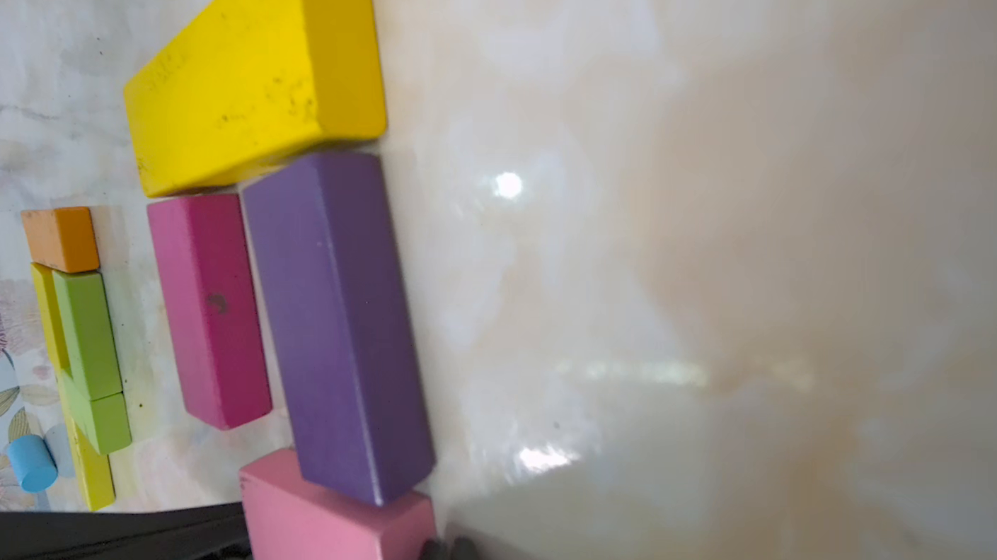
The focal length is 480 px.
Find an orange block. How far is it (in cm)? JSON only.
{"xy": [59, 230], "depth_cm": 22.5}
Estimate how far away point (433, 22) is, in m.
0.079
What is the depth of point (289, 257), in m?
0.091
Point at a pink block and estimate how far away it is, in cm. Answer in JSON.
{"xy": [197, 224], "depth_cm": 12.4}
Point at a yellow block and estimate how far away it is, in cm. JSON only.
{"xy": [262, 85], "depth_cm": 8.7}
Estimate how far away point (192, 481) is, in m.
0.206
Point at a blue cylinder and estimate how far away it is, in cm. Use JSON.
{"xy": [31, 459], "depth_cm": 48.0}
